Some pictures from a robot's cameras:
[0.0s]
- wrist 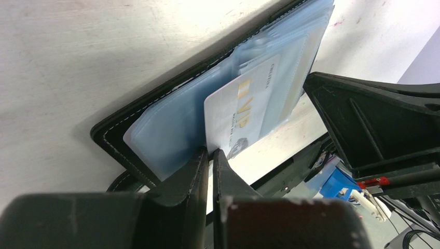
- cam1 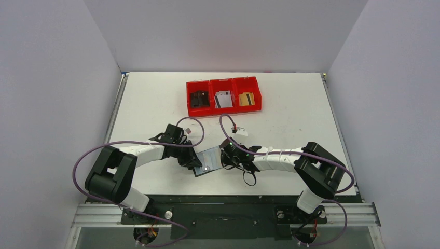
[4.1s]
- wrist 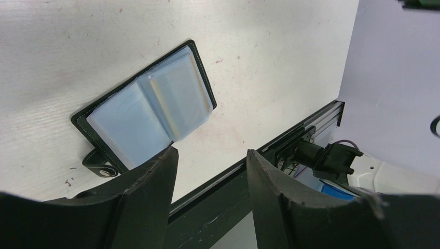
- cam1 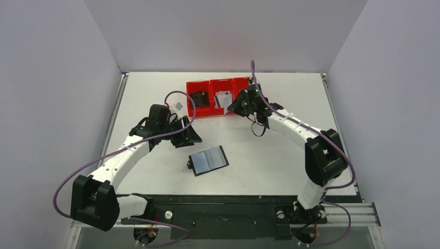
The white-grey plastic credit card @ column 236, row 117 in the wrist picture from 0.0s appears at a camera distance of 13.5 cm.
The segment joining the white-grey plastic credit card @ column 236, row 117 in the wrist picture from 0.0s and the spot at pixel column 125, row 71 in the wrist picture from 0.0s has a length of 6.8 cm.
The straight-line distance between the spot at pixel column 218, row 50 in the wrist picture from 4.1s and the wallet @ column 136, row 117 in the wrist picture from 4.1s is 14.4 cm.
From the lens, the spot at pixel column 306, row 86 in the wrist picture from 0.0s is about 17.6 cm away.
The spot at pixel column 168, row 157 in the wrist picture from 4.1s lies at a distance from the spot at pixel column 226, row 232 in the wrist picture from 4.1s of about 41.8 cm.
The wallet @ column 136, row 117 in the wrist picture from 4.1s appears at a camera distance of 24.7 cm.
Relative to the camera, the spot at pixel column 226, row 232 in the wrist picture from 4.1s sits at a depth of 48.4 cm.
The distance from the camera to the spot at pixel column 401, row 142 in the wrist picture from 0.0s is 15.6 cm.
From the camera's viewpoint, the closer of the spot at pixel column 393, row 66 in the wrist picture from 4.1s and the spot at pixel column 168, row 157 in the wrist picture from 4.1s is the spot at pixel column 168, row 157 in the wrist picture from 4.1s.
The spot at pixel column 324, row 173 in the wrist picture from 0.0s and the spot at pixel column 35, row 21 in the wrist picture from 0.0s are 78.4 cm apart.
